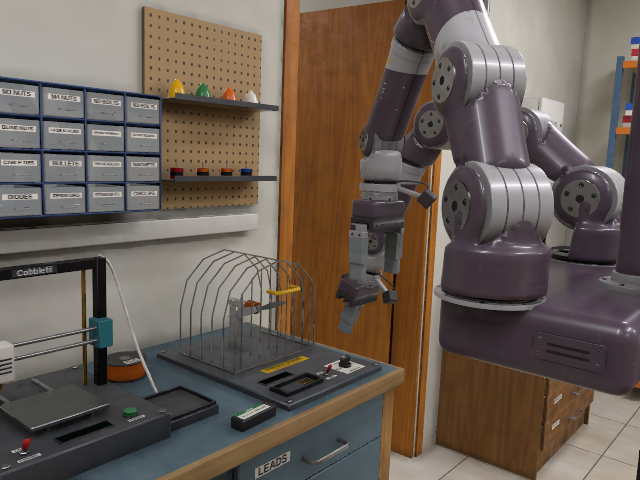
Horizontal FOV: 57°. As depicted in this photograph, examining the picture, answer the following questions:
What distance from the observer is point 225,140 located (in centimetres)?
169.9

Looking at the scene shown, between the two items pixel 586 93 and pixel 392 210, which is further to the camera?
pixel 586 93

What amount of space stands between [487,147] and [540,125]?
380mm

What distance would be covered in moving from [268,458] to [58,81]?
93.4 centimetres

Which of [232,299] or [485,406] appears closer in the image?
[232,299]

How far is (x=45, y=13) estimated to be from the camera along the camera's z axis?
1288 millimetres

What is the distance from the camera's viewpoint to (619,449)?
2.99m

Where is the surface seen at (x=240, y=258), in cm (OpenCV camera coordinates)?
(-24.3, 5.7, 181.8)

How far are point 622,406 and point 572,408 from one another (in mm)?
833

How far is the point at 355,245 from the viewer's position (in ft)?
3.25

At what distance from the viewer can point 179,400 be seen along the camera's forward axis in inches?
47.69

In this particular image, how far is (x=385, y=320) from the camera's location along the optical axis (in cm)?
279.4

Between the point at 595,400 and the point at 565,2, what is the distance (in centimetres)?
244.3

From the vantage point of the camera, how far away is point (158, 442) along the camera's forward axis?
1075 mm

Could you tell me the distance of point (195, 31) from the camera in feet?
5.17

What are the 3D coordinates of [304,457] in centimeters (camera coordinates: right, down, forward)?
(-3.3, 46.0, 125.7)

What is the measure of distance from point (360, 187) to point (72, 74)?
76.9 cm

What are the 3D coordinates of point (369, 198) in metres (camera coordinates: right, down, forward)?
(0.083, -0.070, 1.000)

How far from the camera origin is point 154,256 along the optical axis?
1578mm

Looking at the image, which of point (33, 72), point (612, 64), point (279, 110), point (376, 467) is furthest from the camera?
point (612, 64)

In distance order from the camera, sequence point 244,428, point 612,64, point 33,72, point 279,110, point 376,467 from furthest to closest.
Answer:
point 612,64
point 279,110
point 376,467
point 33,72
point 244,428

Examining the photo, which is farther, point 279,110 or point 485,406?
point 485,406

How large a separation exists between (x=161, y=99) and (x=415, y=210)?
1.55 m
